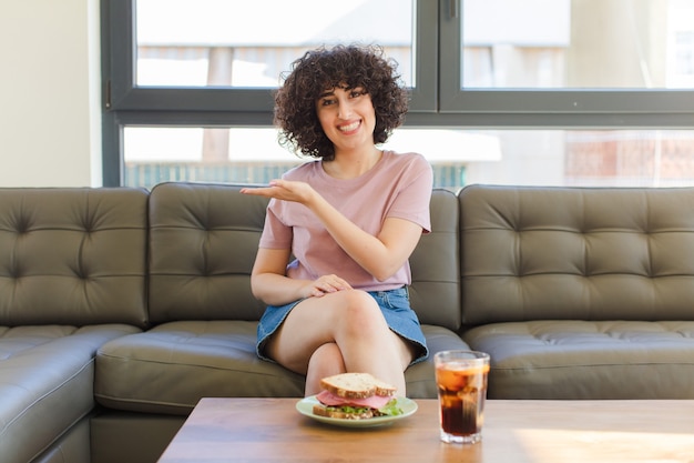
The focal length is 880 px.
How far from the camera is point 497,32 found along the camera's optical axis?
3.24 metres

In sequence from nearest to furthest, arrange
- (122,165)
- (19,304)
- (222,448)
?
(222,448) → (19,304) → (122,165)

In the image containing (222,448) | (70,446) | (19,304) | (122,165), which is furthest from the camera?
(122,165)

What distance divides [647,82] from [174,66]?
68.4 inches

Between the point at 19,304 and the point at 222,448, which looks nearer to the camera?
the point at 222,448

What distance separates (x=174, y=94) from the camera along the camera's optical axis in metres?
3.19

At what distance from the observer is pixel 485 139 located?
327 centimetres

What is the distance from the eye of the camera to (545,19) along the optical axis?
3232 mm

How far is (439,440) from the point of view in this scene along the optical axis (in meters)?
1.39

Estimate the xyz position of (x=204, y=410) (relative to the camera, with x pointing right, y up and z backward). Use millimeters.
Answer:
(-249, -312, -1544)

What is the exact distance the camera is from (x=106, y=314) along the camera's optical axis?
2.62 metres

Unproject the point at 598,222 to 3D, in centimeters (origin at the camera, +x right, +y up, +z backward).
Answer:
(77, 3, -271)

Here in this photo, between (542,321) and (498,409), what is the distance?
1.11 meters

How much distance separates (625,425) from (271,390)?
901 mm

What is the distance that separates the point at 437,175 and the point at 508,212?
0.62 meters

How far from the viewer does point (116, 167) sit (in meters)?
3.20

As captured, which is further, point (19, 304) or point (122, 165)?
point (122, 165)

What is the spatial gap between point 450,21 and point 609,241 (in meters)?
1.02

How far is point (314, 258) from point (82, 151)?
4.04 feet

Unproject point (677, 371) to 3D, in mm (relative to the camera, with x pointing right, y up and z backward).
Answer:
(791, -334, -2113)

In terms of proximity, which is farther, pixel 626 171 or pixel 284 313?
pixel 626 171

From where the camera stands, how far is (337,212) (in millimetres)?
2090

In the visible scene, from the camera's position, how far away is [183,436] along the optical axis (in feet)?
4.55
